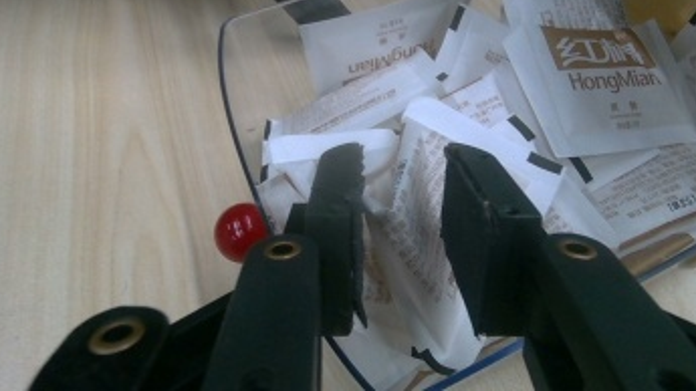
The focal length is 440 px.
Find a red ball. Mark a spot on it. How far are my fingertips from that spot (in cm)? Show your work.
Where the fingertips would meet: at (397, 174), depth: about 11.2 cm
Red ball: at (239, 232), depth: about 12.1 cm
Ahead = object depth - fingertip depth = 12.1 - 11.2 = 0.9 cm
Right of the fingertips: about -4.3 cm
Down from the fingertips: about 1.7 cm
Distance = sqrt(ahead^2 + right^2 + down^2) = sqrt(0.9^2 + (-4.3)^2 + 1.7^2) = 4.7 cm
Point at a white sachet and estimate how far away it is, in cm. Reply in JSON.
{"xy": [410, 200], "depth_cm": 9.6}
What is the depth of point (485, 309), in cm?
7.4
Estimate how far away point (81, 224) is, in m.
0.154
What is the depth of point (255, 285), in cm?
6.0
